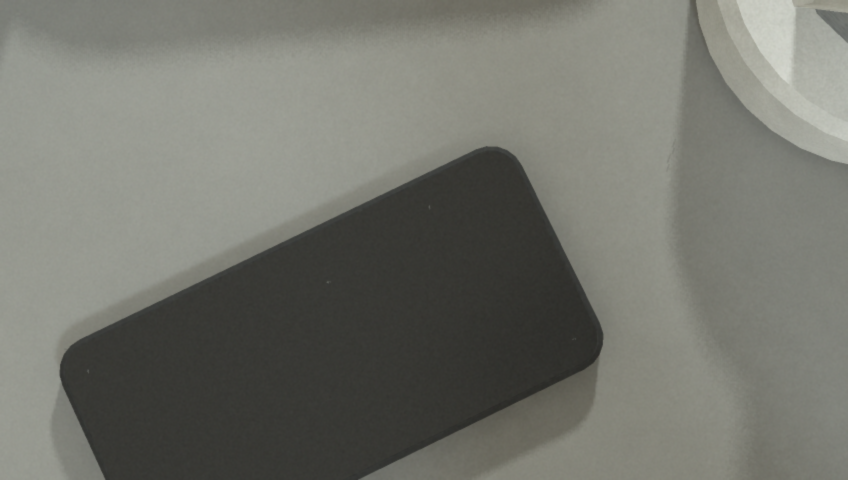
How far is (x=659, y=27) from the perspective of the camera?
447 mm

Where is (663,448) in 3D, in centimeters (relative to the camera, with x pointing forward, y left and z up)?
(43.5, -6.9, -6.0)

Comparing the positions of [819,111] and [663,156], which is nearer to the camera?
[819,111]

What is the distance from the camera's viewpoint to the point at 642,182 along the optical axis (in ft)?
1.45

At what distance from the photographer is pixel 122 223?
442mm

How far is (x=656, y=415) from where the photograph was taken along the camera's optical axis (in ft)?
1.43

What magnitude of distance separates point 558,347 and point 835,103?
10.2 cm

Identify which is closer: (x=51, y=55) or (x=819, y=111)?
(x=819, y=111)

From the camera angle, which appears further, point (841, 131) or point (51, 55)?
point (51, 55)

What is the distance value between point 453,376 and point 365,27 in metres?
0.11

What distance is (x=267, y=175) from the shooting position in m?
0.44

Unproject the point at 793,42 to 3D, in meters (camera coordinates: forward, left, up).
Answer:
(0.411, -0.101, 0.054)

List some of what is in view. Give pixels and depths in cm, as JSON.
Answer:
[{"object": "phone", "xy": [343, 339], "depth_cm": 43.0}]

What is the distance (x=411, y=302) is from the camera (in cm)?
43.1

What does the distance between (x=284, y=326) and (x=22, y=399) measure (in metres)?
0.08

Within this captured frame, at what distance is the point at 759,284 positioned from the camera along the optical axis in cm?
44.0

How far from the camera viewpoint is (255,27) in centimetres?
44.8
